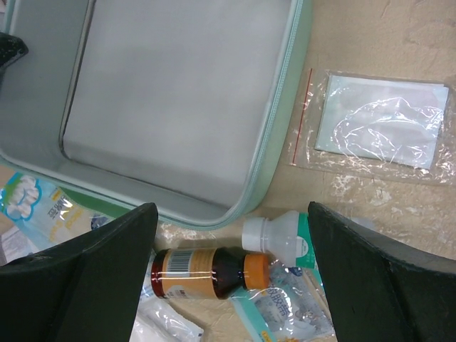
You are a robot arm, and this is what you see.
depth at the green label at (304, 249) (cm)	20.7
the brown bottle at (203, 272) real width (cm)	4.1
estimated 3D distance, the green label at (304, 249) to the orange cap at (255, 265) (cm)	4.5
